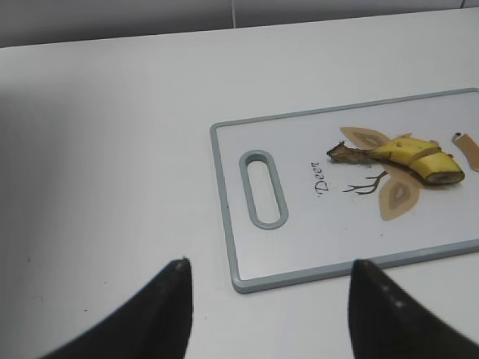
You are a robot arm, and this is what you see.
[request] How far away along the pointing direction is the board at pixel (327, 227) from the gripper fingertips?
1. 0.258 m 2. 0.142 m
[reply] 1.
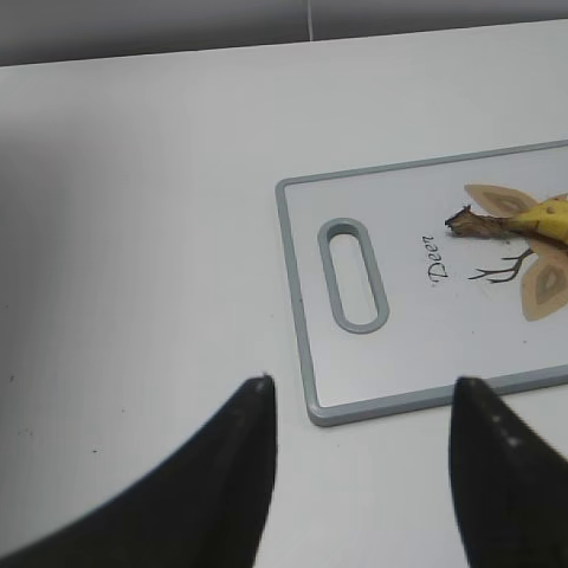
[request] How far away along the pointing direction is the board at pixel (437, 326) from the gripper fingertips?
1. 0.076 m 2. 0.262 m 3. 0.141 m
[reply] 2.
